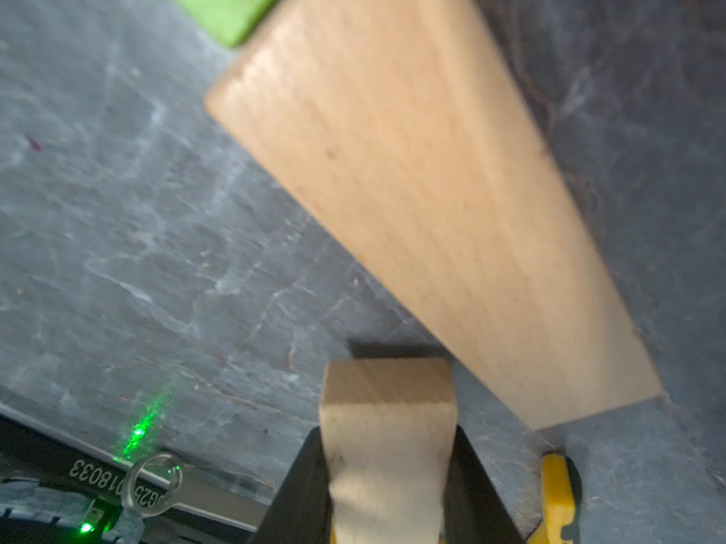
Operator: How far does the camera sit from pixel 300,257? Give it in centimeters. Number only.
Robot: 7.5
Operator: Let me know the depth of pixel 11,152. Give it in centimeters. Number only.
Robot: 6.7
Operator: Quick one: depth of pixel 467,486? Give it in centimeters. Number only.
Robot: 7.2
Operator: Which one's further back, pixel 379,175 or pixel 414,479?
Robot: pixel 414,479
Operator: Pixel 626,501 is less than 32 centimeters from camera, true?
Robot: yes
Operator: How far into the scene is pixel 658,201, counting from the camera? Give it in centimeters. Number only.
Robot: 5.7
Operator: Find the real distance, not the image one, between pixel 626,501 and pixel 658,201. Give it in centimeters. Number only.
Robot: 14.8
